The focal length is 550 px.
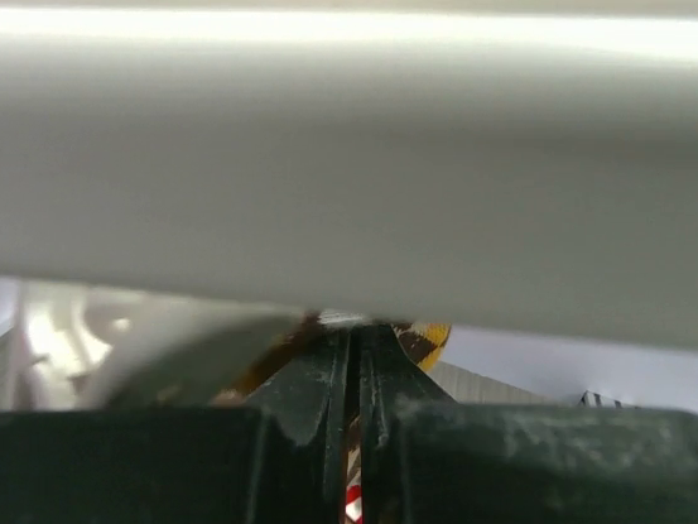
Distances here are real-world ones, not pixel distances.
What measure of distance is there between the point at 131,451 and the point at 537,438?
0.97 inches

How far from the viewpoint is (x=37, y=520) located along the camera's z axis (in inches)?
1.22

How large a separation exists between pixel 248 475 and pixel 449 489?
0.53 inches

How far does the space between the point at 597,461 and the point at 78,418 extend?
3.2 cm

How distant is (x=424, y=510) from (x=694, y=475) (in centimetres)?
1.6

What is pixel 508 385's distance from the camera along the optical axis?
759 millimetres

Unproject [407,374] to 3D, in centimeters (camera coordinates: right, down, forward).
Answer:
(1.0, 2.0, 9.6)

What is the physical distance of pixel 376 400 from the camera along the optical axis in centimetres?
8.5

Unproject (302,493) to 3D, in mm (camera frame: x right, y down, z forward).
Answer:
(-4, 22, 52)

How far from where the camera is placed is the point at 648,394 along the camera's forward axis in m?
0.758

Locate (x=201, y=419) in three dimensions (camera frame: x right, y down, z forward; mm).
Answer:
(-10, 10, 36)

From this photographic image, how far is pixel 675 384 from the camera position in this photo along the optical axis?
2.426 ft

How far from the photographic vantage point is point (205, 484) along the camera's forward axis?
3.2cm

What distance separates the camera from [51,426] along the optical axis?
0.035 meters

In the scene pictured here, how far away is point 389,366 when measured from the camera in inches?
3.91

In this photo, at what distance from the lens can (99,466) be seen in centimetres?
3.3
